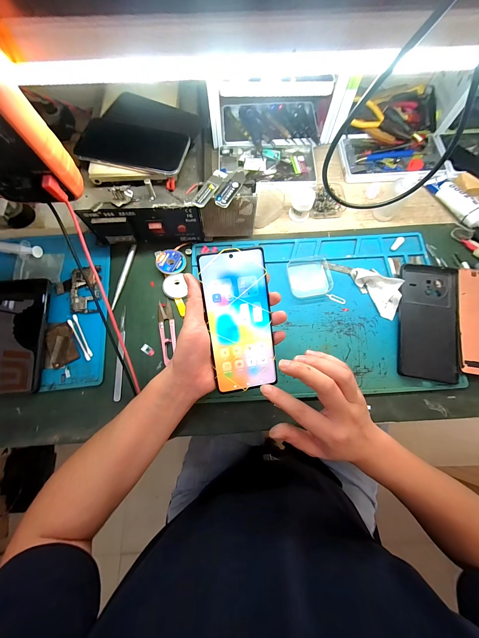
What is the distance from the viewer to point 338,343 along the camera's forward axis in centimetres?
34.8

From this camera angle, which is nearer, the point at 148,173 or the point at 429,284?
the point at 148,173

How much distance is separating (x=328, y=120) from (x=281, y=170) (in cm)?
11.0

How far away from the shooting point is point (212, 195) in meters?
0.317

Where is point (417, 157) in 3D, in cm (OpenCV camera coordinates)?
(34.4, -31.2, 46.3)

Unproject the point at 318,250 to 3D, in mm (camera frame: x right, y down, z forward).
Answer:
(128, -111, 390)

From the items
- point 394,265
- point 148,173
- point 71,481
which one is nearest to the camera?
point 71,481

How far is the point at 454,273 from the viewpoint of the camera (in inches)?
13.96

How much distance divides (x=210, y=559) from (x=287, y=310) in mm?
297

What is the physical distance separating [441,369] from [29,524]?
20.45 inches

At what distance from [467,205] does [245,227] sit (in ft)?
1.202

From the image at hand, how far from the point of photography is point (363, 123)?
0.452 metres

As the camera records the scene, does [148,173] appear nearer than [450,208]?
Yes

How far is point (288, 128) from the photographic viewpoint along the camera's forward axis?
1.493 feet

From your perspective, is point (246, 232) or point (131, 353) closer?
point (131, 353)

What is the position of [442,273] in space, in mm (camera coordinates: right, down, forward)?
(305, -69, 361)

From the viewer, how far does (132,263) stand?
0.388m

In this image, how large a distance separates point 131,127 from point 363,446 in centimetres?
51.6

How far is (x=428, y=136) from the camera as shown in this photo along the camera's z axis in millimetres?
446

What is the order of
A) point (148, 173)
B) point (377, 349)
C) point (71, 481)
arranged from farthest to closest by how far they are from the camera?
point (377, 349)
point (148, 173)
point (71, 481)

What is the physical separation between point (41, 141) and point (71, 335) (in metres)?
0.241

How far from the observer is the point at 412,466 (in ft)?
0.925

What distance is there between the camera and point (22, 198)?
0.255 m
